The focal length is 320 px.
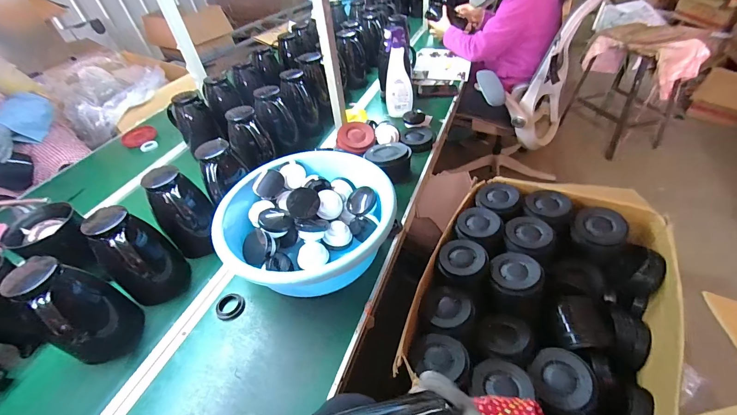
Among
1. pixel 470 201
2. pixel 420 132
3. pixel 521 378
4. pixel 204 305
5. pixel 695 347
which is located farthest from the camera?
pixel 695 347

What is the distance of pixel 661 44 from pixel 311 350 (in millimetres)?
2147

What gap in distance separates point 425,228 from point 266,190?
0.528 metres

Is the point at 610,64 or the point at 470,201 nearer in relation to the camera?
the point at 470,201

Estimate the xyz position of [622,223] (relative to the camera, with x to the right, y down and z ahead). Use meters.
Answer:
(0.632, 0.040, 0.804)

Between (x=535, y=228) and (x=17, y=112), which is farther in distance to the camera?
(x=17, y=112)

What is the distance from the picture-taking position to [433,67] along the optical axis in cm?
143.8

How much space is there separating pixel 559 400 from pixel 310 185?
69.9 centimetres

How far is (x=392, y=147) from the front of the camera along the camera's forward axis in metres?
0.939

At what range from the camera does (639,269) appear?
0.764m

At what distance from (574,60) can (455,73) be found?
114.9 cm

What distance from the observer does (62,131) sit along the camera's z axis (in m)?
1.127

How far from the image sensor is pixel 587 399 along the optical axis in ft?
2.062

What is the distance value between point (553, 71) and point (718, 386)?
122.6cm

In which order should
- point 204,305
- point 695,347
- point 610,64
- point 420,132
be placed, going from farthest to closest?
point 610,64, point 695,347, point 420,132, point 204,305

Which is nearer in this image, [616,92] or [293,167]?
[293,167]

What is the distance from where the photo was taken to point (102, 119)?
1.176 m

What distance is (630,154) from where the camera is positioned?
2.011 metres

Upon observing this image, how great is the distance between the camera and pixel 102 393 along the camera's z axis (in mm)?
573

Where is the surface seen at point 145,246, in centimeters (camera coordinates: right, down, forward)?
(-47.7, 8.2, 69.1)

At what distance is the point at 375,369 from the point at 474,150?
5.658 feet

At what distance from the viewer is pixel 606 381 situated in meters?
0.682

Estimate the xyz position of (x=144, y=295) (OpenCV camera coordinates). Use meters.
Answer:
(-0.476, 0.188, 0.689)
